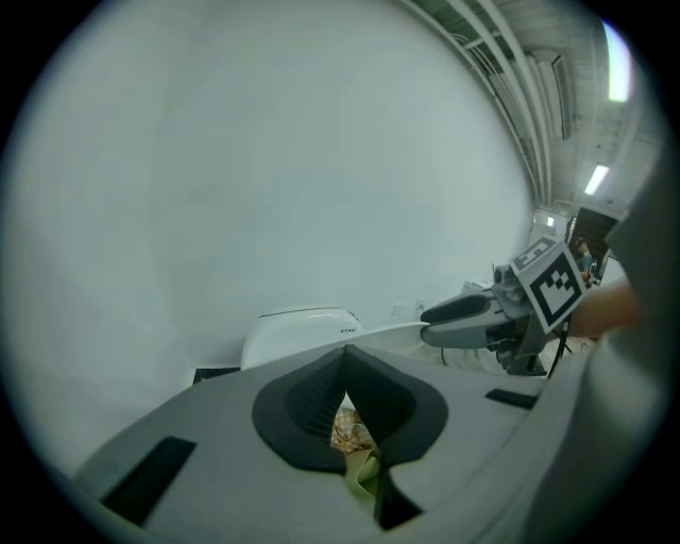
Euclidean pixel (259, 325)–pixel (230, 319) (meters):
0.335
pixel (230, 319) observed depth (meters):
0.566
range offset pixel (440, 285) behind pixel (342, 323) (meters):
0.610
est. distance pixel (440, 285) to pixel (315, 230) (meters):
0.969
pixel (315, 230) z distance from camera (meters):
0.580
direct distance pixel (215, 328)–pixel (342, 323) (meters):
0.554
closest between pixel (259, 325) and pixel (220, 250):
pixel (259, 325)
